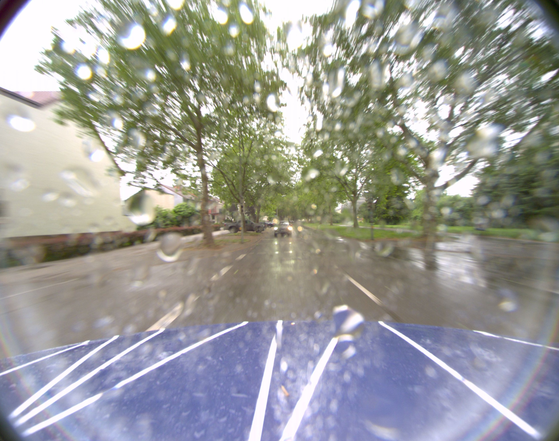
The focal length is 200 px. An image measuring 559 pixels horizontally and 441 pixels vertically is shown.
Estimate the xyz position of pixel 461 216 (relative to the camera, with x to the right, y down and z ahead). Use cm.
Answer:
(2682, -85, 2916)

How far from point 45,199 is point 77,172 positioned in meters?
3.54

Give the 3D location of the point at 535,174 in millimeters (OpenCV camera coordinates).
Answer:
(25106, -4749, 19316)

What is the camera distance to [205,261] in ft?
29.7

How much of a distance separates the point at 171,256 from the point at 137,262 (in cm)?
154

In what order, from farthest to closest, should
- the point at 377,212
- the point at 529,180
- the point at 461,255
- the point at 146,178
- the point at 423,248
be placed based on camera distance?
the point at 377,212
the point at 529,180
the point at 146,178
the point at 423,248
the point at 461,255

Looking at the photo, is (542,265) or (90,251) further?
(90,251)

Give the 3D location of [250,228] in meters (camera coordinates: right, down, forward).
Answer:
(-3.84, 0.78, 25.35)

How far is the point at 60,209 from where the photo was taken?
1485 cm

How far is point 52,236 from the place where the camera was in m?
14.3

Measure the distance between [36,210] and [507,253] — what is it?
1073 inches

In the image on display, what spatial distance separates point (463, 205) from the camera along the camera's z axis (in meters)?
28.7

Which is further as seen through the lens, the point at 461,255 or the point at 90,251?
the point at 90,251

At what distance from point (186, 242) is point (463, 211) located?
37.1 metres

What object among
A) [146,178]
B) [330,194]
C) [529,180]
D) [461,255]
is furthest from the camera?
[330,194]

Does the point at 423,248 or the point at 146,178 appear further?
the point at 146,178

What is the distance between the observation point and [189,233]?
22.7 m

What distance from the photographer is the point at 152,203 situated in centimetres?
2654

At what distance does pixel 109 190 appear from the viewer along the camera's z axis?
19.5 m

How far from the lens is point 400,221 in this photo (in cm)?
4391

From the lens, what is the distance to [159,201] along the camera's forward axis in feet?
92.7

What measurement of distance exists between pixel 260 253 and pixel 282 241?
6.67 metres

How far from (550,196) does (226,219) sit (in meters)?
48.2
